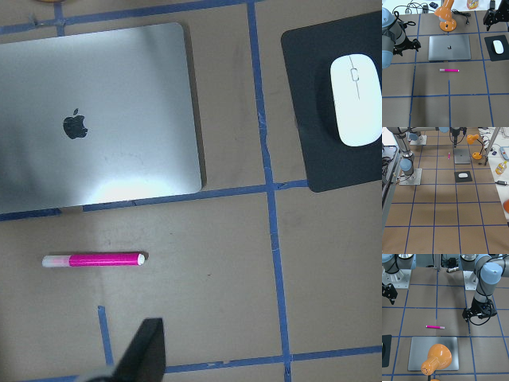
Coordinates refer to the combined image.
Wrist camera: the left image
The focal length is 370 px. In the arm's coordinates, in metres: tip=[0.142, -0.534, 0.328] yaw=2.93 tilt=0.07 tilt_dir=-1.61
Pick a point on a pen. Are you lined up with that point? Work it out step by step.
Pen: pixel (92, 259)
Going straight down, the gripper lands at: (259, 223)
Error right in the picture: about -0.223 m
Error up in the picture: about -0.042 m
Picture right, in the arm's axes = (cos(yaw), sin(yaw)) = (cos(2.93), sin(2.93)) = (-0.978, 0.210)
Picture up, in the arm's axes = (-sin(yaw), cos(yaw)) = (-0.210, -0.978)
Move = error right * picture right + error up * picture up = -0.223 * (-0.978, 0.210) + (-0.042) * (-0.210, -0.978) = (0.227, -0.006) m
Goal = tip + move = (0.142, -0.534) + (0.227, -0.006) = (0.369, -0.540) m
Length of the move = sqrt(0.227^2 + (-0.006)^2) = 0.227 m
Lined up (within 0.02 m)? 0.227 >= 0.02, so no
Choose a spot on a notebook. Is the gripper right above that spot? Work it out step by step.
Notebook: pixel (94, 127)
Going straight down, the gripper lands at: (259, 223)
Error right in the picture: about -0.213 m
Error up in the picture: about 0.130 m
Picture right, in the arm's axes = (cos(yaw), sin(yaw)) = (cos(2.93), sin(2.93)) = (-0.978, 0.210)
Picture up, in the arm's axes = (-sin(yaw), cos(yaw)) = (-0.210, -0.978)
Move = error right * picture right + error up * picture up = -0.213 * (-0.978, 0.210) + 0.130 * (-0.210, -0.978) = (0.181, -0.172) m
Goal = tip + move = (0.142, -0.534) + (0.181, -0.172) = (0.323, -0.706) m
Length of the move = sqrt(0.181^2 + (-0.172)^2) = 0.250 m
Lined up (within 0.02 m)? 0.250 >= 0.02, so no
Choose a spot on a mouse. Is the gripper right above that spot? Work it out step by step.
Mouse: pixel (356, 99)
Going straight down, the gripper lands at: (259, 223)
Error right in the picture: about 0.120 m
Error up in the picture: about 0.155 m
Picture right, in the arm's axes = (cos(yaw), sin(yaw)) = (cos(2.93), sin(2.93)) = (-0.978, 0.210)
Picture up, in the arm's axes = (-sin(yaw), cos(yaw)) = (-0.210, -0.978)
Move = error right * picture right + error up * picture up = 0.120 * (-0.978, 0.210) + 0.155 * (-0.210, -0.978) = (-0.150, -0.126) m
Goal = tip + move = (0.142, -0.534) + (-0.150, -0.126) = (-0.008, -0.660) m
Length of the move = sqrt((-0.150)^2 + (-0.126)^2) = 0.196 m
Lined up (within 0.02 m)? 0.196 >= 0.02, so no
